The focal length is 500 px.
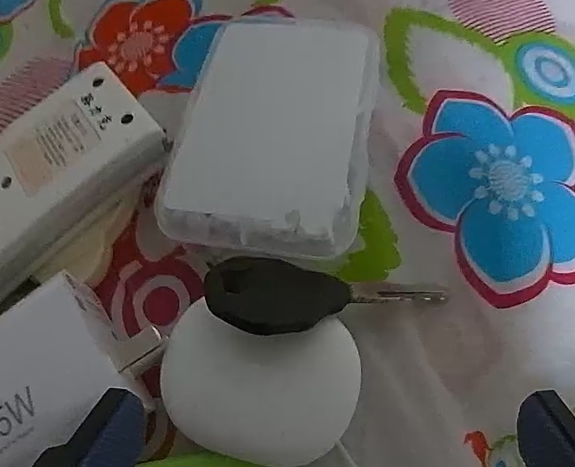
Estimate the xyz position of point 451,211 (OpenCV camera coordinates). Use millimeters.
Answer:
(55, -8, 162)

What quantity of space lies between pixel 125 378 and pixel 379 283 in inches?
3.22

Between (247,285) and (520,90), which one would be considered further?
(520,90)

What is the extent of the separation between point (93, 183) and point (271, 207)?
2.29 inches

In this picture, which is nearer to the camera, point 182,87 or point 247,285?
point 247,285

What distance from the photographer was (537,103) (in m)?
0.180

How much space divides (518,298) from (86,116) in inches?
6.03

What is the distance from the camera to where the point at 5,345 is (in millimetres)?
126

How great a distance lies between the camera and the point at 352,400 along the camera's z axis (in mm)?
125

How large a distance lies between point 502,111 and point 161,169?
132 millimetres

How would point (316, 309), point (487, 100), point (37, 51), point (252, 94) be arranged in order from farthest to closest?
point (37, 51) > point (487, 100) > point (252, 94) > point (316, 309)

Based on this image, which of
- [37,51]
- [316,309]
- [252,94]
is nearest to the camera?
[316,309]

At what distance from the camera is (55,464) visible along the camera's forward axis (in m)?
0.082

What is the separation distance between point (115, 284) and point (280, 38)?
9.9 centimetres

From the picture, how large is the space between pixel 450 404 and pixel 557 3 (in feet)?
0.667

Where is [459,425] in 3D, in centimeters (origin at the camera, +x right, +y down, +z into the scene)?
(5.1, 5.7, 13.4)

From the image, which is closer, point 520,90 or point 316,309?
point 316,309

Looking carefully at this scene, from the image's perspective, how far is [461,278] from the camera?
15.3 cm

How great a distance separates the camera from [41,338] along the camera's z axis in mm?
126

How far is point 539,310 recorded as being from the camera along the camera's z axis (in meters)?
0.147

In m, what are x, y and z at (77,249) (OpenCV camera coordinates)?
(-0.071, 0.005, 0.158)

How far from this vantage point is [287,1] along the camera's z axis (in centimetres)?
20.8

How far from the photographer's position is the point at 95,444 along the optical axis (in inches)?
3.59
